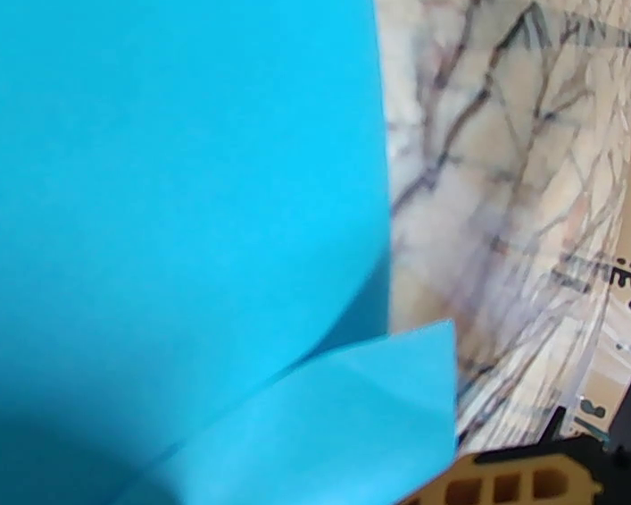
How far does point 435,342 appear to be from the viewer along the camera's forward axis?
110mm

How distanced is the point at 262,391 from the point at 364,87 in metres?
0.051

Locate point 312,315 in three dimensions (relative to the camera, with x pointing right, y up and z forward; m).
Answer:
(0.000, -0.010, 0.097)

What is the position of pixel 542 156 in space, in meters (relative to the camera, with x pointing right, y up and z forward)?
(0.085, 0.034, 0.205)

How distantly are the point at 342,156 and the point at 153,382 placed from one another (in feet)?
0.146

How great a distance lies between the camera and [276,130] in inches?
3.11

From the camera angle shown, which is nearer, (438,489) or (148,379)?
(148,379)

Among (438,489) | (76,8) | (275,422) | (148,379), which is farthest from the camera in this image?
(438,489)

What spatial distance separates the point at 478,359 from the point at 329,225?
126 mm

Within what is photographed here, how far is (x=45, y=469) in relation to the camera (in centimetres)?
6.1

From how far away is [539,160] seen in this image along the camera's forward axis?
0.671 feet

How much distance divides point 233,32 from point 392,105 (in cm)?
4.5

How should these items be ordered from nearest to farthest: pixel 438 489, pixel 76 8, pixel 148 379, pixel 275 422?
pixel 76 8
pixel 148 379
pixel 275 422
pixel 438 489

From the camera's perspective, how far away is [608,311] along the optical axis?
0.665 m

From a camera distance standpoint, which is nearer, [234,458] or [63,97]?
[63,97]

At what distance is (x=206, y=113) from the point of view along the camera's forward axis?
0.225 feet

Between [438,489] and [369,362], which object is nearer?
[369,362]

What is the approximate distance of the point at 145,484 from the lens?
0.076m

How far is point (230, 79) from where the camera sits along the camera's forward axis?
0.231ft

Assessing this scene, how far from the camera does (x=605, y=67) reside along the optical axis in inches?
12.14

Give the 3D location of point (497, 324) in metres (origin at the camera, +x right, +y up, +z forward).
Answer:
(0.067, -0.025, 0.207)

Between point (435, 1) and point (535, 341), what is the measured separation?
0.218 metres
